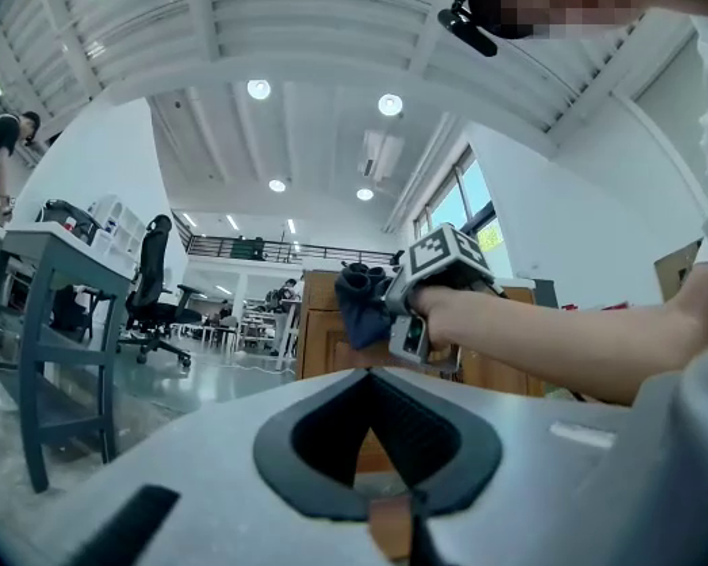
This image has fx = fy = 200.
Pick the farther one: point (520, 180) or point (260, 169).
Point (260, 169).

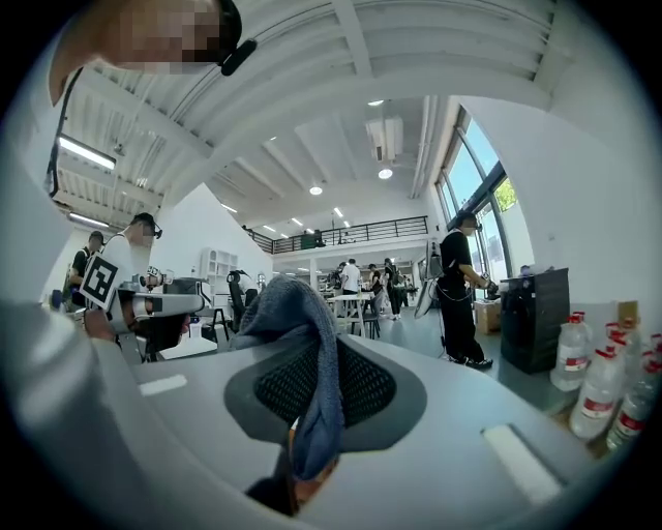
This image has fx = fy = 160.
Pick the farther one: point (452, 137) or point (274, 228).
Point (274, 228).

